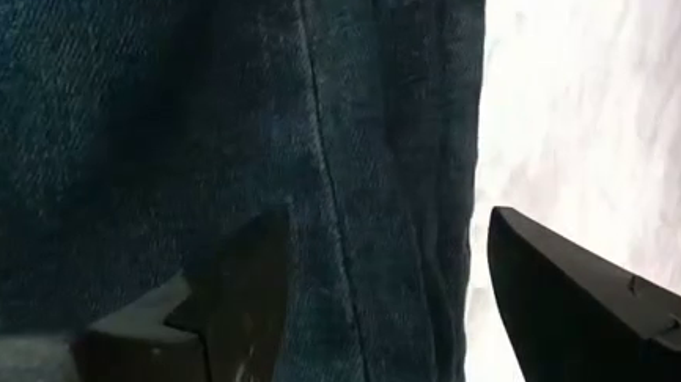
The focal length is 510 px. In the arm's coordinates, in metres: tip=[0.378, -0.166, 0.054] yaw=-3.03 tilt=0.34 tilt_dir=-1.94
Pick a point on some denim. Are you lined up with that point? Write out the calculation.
Denim: at (159, 43)
Where the gripper would land: (366, 212)
Offset right in the picture ≈ -0.051 m
Offset up in the picture ≈ 0.041 m
Picture right, in the arm's axes = (cos(yaw), sin(yaw)) = (cos(-3.03), sin(-3.03)) = (-0.994, -0.111)
Picture up, in the arm's axes = (-sin(yaw), cos(yaw)) = (0.111, -0.994)
Move = offset right × picture right + offset up × picture up = -0.051 × (-0.994, -0.111) + 0.041 × (0.111, -0.994) = (0.055, -0.035) m
Target = tip + move = (0.378, -0.166) + (0.055, -0.035) = (0.433, -0.201) m
Distance to move = √(0.055² + (-0.035)²) = 0.065 m
Lined up (within 0.02 m)? 0.065 ≥ 0.02, so no
